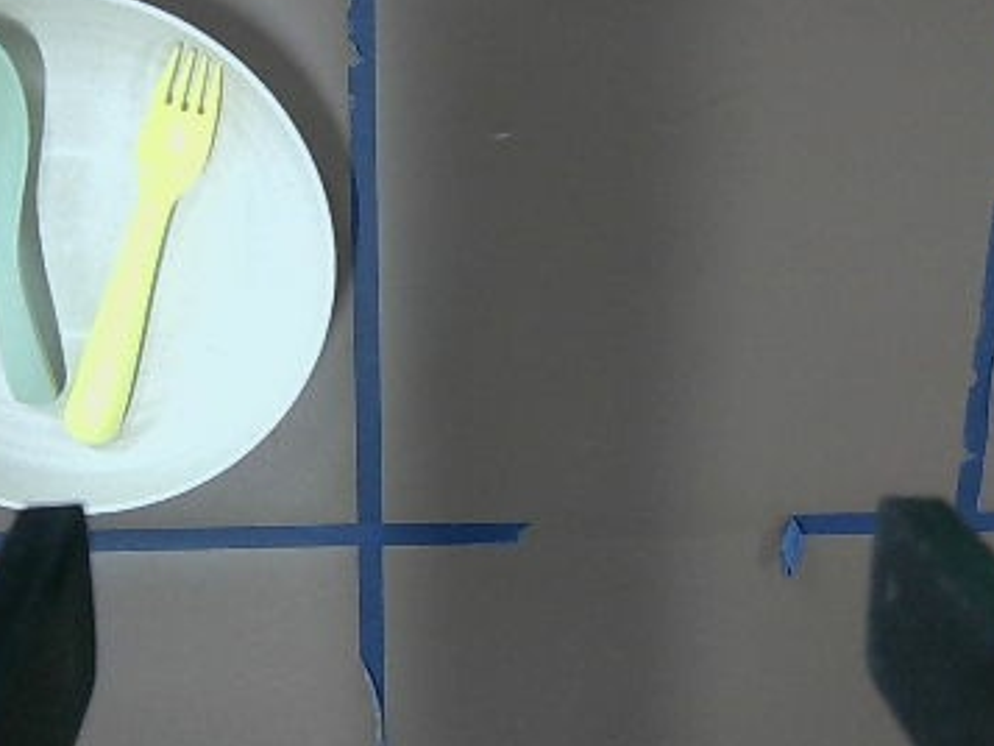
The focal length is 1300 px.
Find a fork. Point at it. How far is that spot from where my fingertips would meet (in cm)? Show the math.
Where the fingertips would meet: pixel (478, 534), depth: about 15.9 cm
Fork: pixel (185, 98), depth: about 46.4 cm
Forward = object depth - fingertip depth = 46.4 - 15.9 = 30.5 cm
Right of the fingertips: about -8.3 cm
Down from the fingertips: about -8.1 cm
Distance = sqrt(forward^2 + right^2 + down^2) = sqrt(30.5^2 + (-8.3)^2 + (-8.1)^2) = 32.6 cm
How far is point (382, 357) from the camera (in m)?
0.50
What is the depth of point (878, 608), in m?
0.14
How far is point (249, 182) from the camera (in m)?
0.48
